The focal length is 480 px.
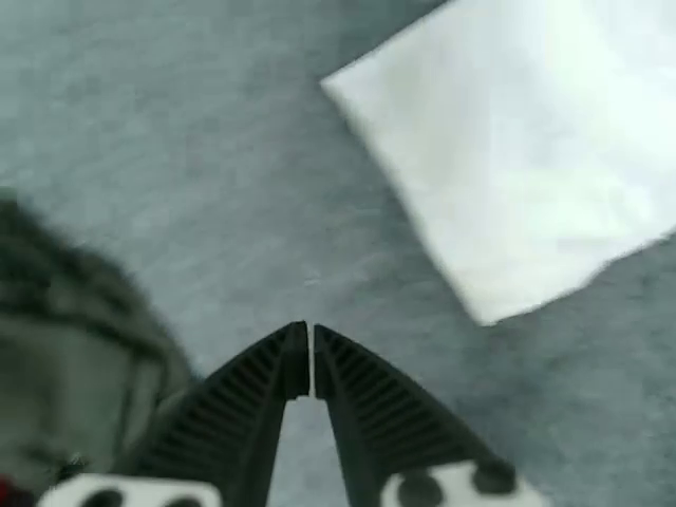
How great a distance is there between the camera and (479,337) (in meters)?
0.26

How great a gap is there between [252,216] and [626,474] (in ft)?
0.82

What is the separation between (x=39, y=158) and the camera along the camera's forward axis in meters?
0.28

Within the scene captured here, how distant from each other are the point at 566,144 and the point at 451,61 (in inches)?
2.89

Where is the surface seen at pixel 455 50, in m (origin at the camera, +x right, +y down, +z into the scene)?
(0.062, -0.107, 0.249)

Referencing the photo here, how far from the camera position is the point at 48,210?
277 mm

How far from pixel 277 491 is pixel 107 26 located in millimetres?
280

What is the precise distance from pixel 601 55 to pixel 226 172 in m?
0.20

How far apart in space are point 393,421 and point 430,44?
21.6 cm

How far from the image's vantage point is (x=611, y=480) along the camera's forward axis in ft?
0.85

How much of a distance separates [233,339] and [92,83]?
0.539 feet

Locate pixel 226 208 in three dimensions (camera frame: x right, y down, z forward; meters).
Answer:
(-0.062, -0.026, 0.268)

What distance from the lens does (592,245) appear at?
9.90 inches

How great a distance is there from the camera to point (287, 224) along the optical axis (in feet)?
0.87

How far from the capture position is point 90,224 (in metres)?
0.28

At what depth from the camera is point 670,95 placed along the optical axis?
0.795 feet

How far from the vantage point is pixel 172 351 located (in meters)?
0.27

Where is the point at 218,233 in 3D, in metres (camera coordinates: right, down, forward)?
(-0.067, -0.012, 0.269)
